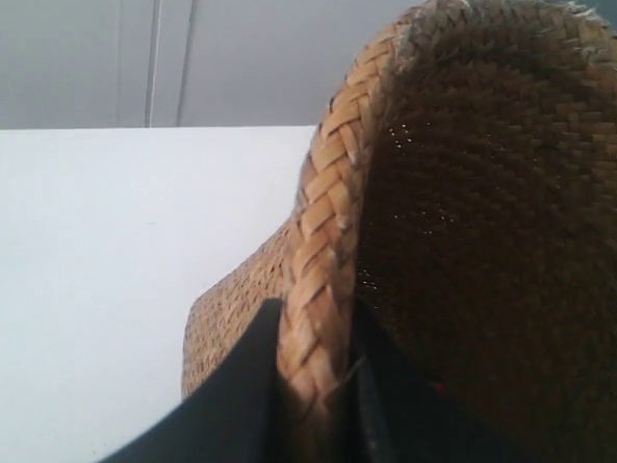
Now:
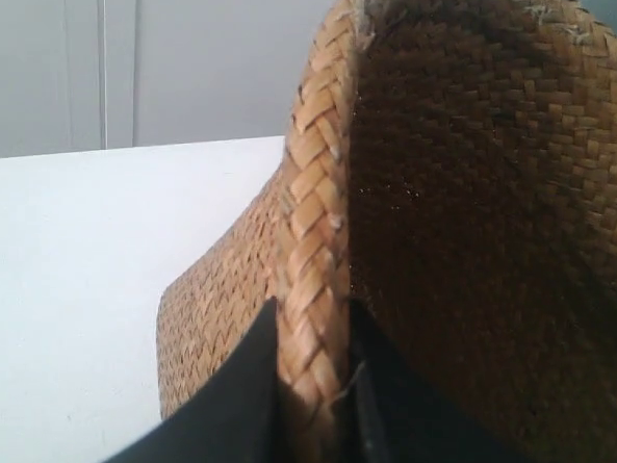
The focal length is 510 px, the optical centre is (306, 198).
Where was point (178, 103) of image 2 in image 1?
[235, 65]
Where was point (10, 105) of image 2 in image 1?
[61, 52]
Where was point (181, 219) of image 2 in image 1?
[233, 223]
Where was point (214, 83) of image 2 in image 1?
[276, 48]
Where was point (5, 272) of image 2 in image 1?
[43, 273]
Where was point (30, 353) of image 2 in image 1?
[63, 378]
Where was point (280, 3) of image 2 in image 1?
out of view
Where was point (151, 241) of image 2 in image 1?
[199, 249]
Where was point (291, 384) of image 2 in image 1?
moved
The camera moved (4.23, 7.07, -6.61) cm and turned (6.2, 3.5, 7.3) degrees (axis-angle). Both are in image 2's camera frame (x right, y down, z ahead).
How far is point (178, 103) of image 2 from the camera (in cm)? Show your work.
Match in image 1: (235, 65)
Lens distortion: small
With the camera's turn undone = (235, 65) rotated by (-6.2, -3.5, -7.3) degrees = (192, 133)
Shift in y = 133 - 103 = 30 px
Pixels from centre = 133 - 198 = -65 px
Depth = (focal length * move down - pixels from centre * move ahead) / shift = (510 * 7.07 - (-65) * (-6.61)) / 30 = (3605.7 - 429.65) / 30 = 3176.05 / 30 = 105.9 cm
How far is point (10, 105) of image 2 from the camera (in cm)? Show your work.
Match in image 1: (61, 52)
Lens distortion: small
With the camera's turn undone = (61, 52) rotated by (-6.2, -3.5, -7.3) degrees = (14, 141)
Shift in y = 141 - 105 = 36 px
Pixels from centre = 141 - 198 = -57 px
Depth = (focal length * move down - pixels from centre * move ahead) / shift = (510 * 7.07 - (-57) * (-6.61)) / 36 = (3605.7 - 376.77) / 36 = 3228.93 / 36 = 89.7 cm
